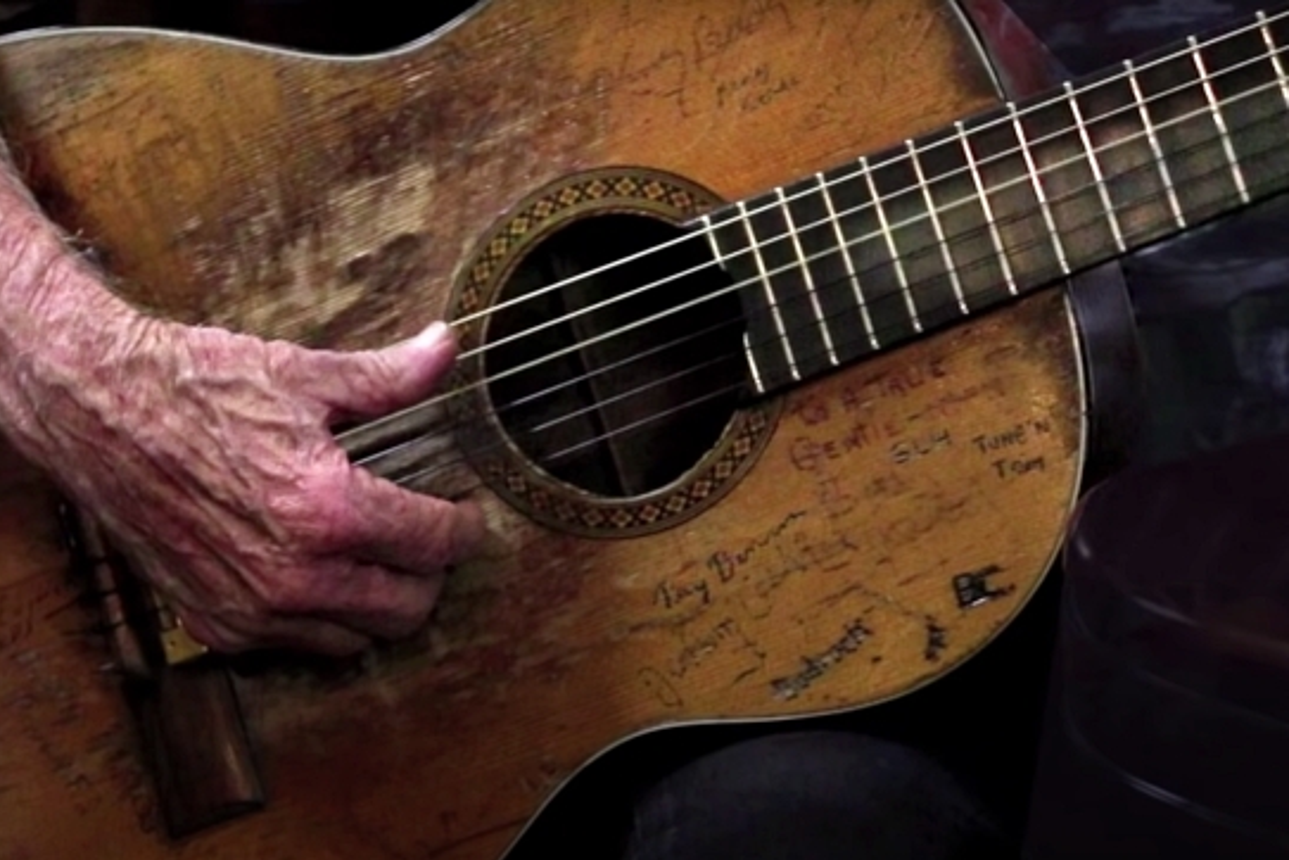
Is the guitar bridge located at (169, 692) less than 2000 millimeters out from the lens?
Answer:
yes
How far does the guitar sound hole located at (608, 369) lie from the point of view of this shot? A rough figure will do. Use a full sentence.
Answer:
The camera sees the guitar sound hole located at (608, 369) at a depth of 875 millimeters.
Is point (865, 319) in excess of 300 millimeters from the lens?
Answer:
yes
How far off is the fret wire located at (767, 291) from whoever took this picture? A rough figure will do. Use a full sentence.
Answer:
Measured from the camera, the fret wire located at (767, 291) is 851 millimeters away.
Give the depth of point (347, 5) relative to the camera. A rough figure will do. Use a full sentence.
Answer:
The distance from the camera to point (347, 5) is 920 millimeters.
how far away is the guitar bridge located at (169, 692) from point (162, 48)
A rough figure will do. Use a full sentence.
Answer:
Between point (162, 48) and the guitar bridge located at (169, 692), the distance is 197 millimeters.
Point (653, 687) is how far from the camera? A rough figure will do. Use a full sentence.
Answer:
Point (653, 687) has a depth from the camera of 859 millimeters.
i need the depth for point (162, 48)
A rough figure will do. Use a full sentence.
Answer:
From the lens, point (162, 48) is about 868 millimeters away.
